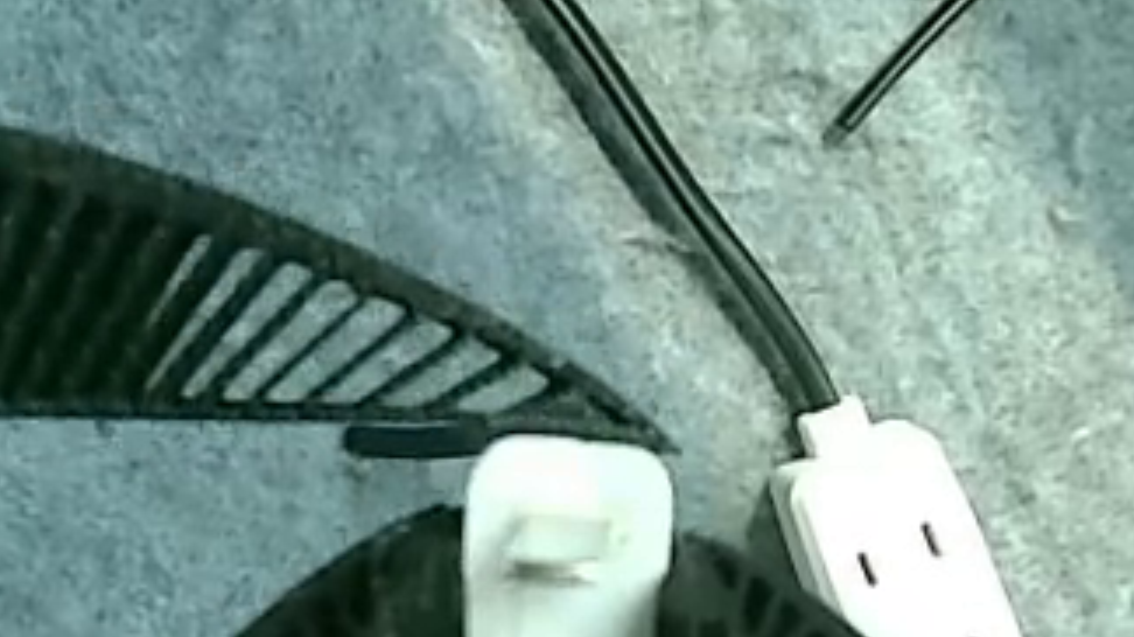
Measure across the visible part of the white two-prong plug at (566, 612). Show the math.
True size ≈ 1.3 cm
Opposite edges: (463, 612), (656, 612)
Size in pixels = 656 − 463 = 193 px
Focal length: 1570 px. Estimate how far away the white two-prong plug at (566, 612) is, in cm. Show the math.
Distance = focal length × true size / size in pixels = 1570 × 1.3 / 193 = 10.6 cm
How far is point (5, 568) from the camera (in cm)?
25.3
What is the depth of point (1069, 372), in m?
0.282
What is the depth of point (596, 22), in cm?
25.9
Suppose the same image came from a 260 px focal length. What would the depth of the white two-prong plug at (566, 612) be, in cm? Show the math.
Distance = focal length × true size / size in pixels = 260 × 1.3 / 193 = 1.8 cm
